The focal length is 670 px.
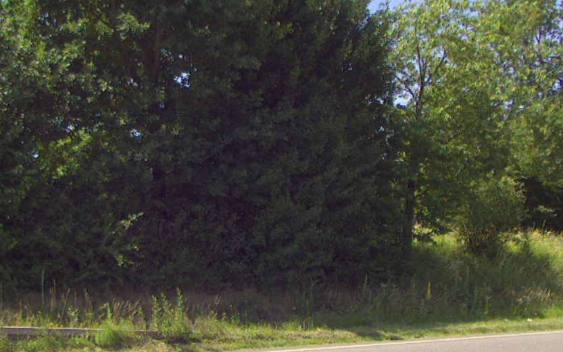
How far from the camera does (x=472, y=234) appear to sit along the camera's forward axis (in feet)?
82.8

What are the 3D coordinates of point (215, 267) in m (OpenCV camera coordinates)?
(-1.59, 2.09, 15.80)

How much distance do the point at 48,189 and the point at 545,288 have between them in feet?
55.7

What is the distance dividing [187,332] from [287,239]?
5.88 m

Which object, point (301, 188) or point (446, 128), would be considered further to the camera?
point (446, 128)

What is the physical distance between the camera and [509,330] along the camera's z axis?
14.7 metres

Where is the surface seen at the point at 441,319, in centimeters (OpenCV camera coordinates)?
(370, 324, 1592)

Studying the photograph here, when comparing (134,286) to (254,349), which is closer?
(254,349)

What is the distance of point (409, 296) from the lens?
1893 centimetres

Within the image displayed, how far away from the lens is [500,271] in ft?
73.6

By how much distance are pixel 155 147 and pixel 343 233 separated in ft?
18.1

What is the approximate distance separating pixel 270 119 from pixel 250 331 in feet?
22.2

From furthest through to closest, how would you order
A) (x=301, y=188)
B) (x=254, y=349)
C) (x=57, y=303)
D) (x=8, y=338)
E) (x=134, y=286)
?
(x=301, y=188), (x=134, y=286), (x=57, y=303), (x=254, y=349), (x=8, y=338)

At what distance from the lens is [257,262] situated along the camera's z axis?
16193mm

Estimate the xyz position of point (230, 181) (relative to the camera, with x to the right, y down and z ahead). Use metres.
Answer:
(-1.24, 0.14, 16.06)

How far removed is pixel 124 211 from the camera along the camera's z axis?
48.3 ft

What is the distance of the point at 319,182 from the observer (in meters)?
16.9

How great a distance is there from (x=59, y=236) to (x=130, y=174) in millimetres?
2044

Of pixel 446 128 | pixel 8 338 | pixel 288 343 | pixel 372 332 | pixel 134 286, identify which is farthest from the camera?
pixel 446 128

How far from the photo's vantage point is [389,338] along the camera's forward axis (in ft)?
41.1

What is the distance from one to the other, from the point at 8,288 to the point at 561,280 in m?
18.8

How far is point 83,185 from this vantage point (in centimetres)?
1434

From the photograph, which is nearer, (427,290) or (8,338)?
(8,338)
